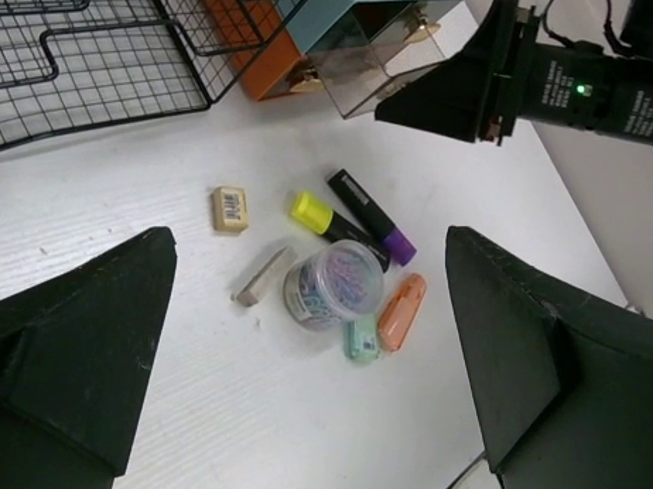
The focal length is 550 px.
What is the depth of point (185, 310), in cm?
38.0
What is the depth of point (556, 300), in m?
0.090
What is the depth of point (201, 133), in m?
0.450
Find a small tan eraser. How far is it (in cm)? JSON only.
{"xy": [231, 208], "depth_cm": 42.2}
